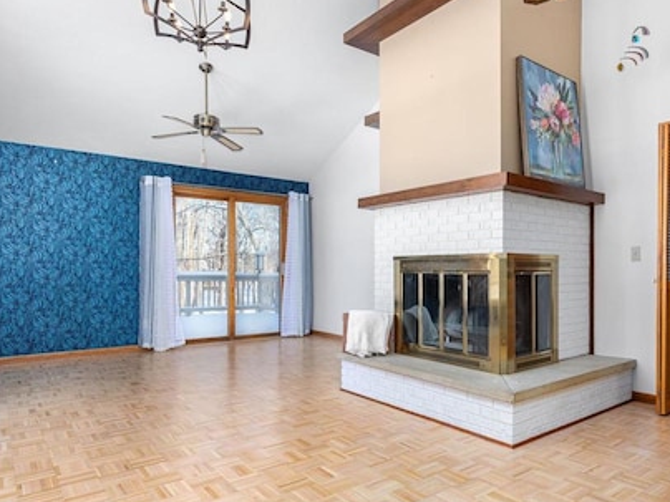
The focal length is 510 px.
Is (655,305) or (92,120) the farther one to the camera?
(92,120)

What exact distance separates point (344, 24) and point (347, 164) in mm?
2193

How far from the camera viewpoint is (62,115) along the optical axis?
19.9 feet

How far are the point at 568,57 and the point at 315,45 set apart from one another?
2668 mm

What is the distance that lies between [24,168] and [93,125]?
94 cm

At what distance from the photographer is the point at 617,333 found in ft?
12.1

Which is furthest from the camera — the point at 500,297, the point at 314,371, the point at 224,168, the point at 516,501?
the point at 224,168

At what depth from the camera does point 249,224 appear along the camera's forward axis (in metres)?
7.89

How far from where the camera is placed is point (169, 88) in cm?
587

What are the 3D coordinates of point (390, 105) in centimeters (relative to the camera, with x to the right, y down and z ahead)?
(50, -124, 446)

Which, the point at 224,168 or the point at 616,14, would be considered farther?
the point at 224,168

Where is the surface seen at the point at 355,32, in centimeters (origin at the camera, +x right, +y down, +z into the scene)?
(21, -187, 459)

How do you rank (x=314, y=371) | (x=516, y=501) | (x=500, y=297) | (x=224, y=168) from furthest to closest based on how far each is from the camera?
(x=224, y=168) > (x=314, y=371) > (x=500, y=297) > (x=516, y=501)

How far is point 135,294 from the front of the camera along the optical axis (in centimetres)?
694

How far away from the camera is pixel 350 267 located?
7238 mm

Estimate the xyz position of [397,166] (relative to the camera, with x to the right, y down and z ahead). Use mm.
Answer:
(539, -699, 4306)

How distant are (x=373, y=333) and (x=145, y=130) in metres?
4.00

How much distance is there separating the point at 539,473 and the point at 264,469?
4.56 ft

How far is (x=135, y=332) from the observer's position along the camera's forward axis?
22.7 feet

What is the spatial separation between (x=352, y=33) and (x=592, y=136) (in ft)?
7.33

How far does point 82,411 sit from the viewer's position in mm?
3941

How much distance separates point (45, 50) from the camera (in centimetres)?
521

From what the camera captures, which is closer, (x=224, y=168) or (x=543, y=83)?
(x=543, y=83)
